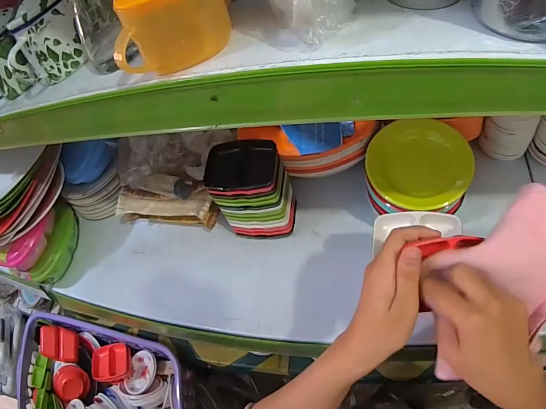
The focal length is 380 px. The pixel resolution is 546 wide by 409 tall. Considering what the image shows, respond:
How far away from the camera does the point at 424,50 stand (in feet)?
0.711

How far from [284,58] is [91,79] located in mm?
211

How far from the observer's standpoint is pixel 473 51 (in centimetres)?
20.5

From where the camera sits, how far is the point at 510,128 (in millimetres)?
469

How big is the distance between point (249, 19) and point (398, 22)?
0.130m

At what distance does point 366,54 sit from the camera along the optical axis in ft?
0.749

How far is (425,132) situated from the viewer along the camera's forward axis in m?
0.457

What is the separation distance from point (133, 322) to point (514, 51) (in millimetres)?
819

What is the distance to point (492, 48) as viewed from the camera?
203mm

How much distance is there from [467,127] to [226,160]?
36.6 cm

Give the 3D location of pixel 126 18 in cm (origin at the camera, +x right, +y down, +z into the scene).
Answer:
(-11.6, -12.9, 24.0)

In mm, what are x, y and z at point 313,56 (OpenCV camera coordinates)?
(25, -100, 242)

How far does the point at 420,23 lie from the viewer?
23.9 cm

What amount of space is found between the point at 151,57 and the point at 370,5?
0.181m

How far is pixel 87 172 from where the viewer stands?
62.1 centimetres

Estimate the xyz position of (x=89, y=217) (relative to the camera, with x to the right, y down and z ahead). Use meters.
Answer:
(-0.385, 0.037, 0.717)

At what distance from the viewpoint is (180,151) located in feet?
1.836
